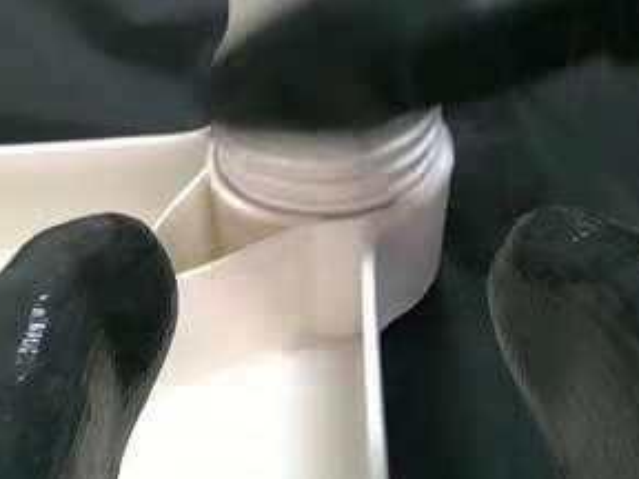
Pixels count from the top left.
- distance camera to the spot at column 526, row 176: 23.8 centimetres
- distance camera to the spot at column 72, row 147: 21.4 centimetres
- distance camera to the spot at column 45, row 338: 6.9 centimetres
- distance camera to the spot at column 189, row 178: 21.7 centimetres
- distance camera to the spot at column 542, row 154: 24.4 centimetres
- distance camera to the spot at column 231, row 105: 17.6 centimetres
